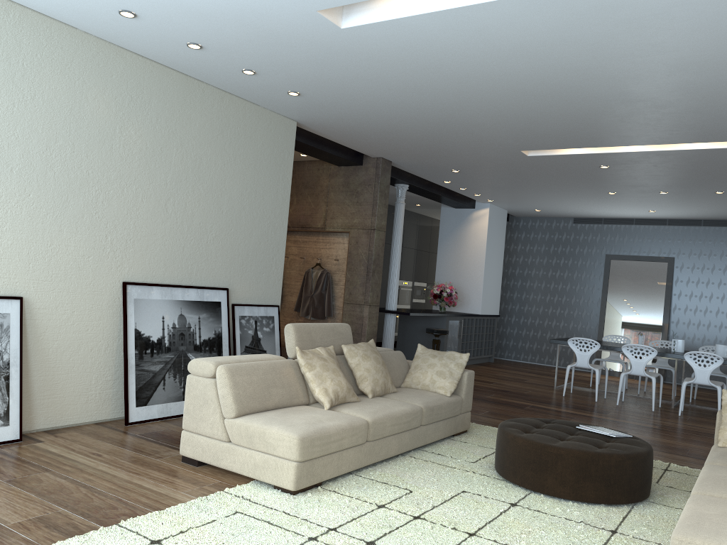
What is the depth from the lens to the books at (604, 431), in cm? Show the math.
Opposite edges: (579, 425), (632, 437)
Physical span parallel to the image plane ~ 39.2 cm
Span in pixels = sqrt((632 - 579)**2 + (437 - 425)**2) = 54 px
Focal length ~ 630 px
Depth = focal length * physical span / span in pixels = 630 * 39.2 / 54 = 457.3 cm
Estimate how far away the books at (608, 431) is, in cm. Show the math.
Opposite edges: (579, 424), (632, 437)
Physical span parallel to the image plane ~ 39.5 cm
Span in pixels = sqrt((632 - 579)**2 + (437 - 424)**2) = 55 px
Depth = focal length * physical span / span in pixels = 630 * 39.5 / 55 = 452.5 cm
